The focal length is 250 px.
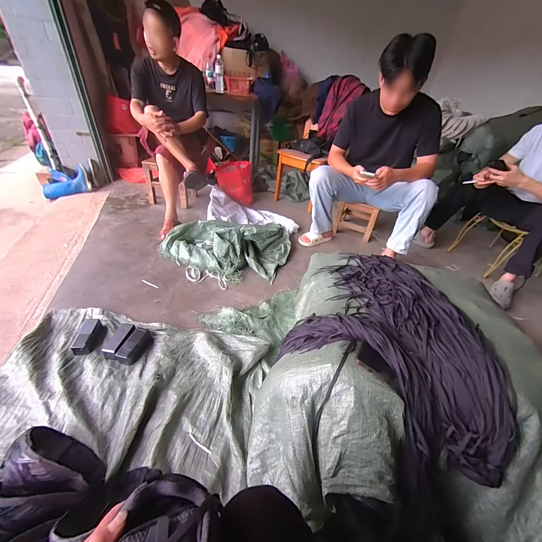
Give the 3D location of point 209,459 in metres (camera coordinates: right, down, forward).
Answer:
(-0.172, 0.528, 0.690)

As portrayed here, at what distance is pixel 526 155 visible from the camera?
1.467m

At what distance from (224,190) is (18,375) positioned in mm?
1680

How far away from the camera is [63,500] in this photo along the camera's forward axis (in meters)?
0.546

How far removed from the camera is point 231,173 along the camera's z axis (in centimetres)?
204.0

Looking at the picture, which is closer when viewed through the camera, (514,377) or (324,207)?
(514,377)

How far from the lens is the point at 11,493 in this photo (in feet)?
1.783

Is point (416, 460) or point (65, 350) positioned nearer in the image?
point (416, 460)

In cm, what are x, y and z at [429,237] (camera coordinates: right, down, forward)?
(121.9, -25.5, 189.7)

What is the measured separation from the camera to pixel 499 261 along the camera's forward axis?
1.647 metres

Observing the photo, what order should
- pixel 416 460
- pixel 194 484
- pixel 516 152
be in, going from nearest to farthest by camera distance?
pixel 194 484
pixel 416 460
pixel 516 152

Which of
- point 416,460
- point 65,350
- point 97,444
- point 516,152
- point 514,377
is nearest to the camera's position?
point 416,460

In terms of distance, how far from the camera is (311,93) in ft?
6.729

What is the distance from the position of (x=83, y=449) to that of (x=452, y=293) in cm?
123.1

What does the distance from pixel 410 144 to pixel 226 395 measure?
1.546 meters

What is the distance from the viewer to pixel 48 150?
2.016 m

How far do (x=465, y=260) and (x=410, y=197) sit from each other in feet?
3.089

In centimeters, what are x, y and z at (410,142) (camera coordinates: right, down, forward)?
(77.0, -70.7, 136.3)

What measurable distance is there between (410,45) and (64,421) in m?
1.848

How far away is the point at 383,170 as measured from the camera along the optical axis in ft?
4.015

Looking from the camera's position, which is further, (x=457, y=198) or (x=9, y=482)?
(x=457, y=198)

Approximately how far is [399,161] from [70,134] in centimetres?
250.7

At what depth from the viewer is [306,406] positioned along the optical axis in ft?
1.858
